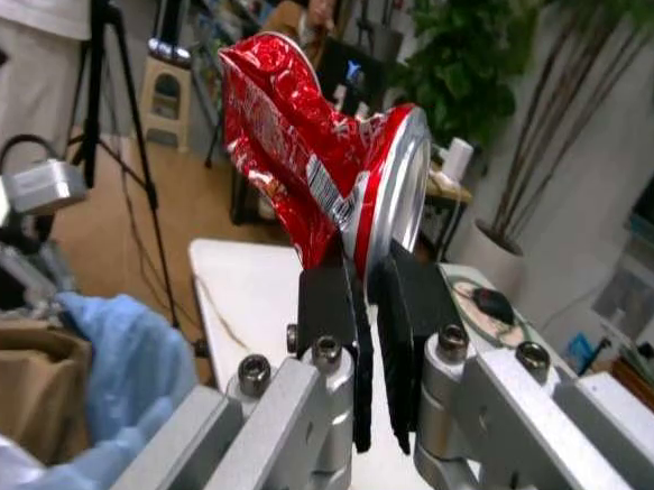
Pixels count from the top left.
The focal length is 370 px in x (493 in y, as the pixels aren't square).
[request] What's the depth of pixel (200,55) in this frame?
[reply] 364.1 cm, roughly.
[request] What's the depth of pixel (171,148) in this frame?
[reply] 257.7 cm, roughly.
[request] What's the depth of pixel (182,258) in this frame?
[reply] 184.9 cm, roughly.
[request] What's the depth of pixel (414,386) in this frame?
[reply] 8.9 cm, roughly.
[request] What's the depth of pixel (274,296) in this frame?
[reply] 59.1 cm, roughly.
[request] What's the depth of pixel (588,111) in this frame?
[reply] 208.3 cm, roughly.
